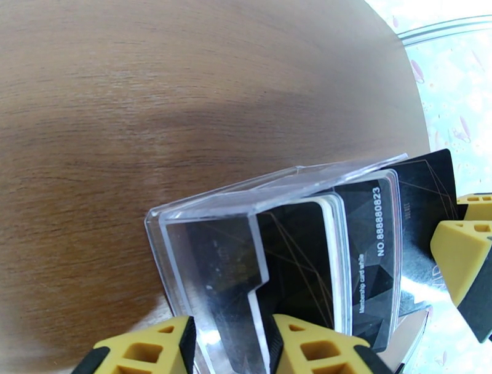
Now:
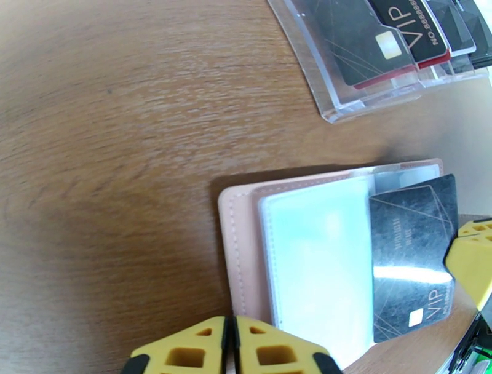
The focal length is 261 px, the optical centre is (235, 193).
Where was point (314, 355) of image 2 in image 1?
on the gripper
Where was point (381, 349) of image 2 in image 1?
out of view
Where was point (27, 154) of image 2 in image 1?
out of view
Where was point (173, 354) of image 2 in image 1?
on the gripper
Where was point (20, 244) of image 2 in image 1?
out of view
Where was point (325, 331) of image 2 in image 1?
out of view
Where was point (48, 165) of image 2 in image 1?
out of view
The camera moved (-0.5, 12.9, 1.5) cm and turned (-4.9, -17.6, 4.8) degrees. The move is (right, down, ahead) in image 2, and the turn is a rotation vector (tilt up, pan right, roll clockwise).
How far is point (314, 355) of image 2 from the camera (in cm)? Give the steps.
Match in image 1: it moves with the camera, so can't triangulate
Depth by eye ≈ 6.0 cm
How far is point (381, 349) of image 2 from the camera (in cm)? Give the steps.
Match in image 1: out of view, so can't triangulate
Depth by eye ≈ 12.1 cm
